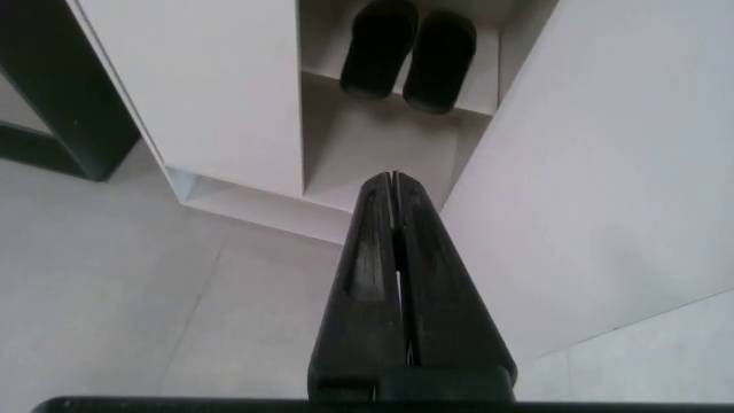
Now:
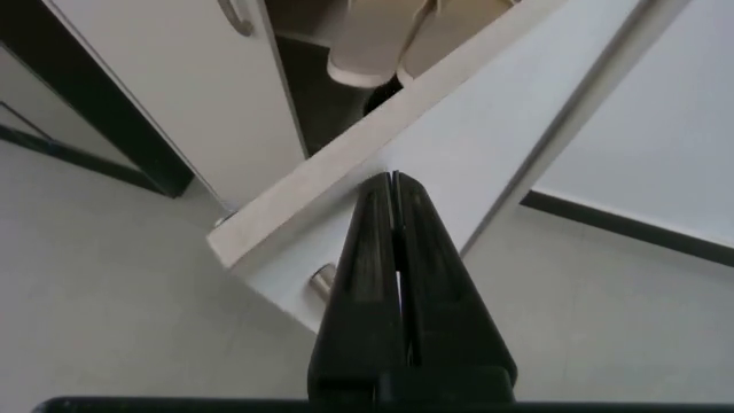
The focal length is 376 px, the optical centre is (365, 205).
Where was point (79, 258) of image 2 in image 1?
out of view
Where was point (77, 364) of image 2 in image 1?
out of view
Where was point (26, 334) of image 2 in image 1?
out of view
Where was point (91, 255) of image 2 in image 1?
out of view
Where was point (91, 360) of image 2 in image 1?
out of view
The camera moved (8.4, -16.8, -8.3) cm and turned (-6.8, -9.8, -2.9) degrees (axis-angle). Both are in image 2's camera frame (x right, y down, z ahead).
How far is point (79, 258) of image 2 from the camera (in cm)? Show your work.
Match in image 1: out of view, so can't triangulate
Depth ~ 92.1 cm
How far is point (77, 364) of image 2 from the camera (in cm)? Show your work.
Match in image 1: out of view, so can't triangulate
Depth ~ 81.8 cm
